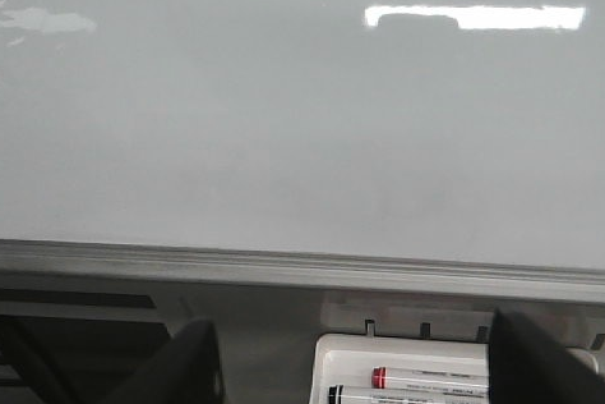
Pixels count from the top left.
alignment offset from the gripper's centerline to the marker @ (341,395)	1 centimeter left and 22 centimeters down
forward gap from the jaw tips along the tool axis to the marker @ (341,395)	26 centimeters
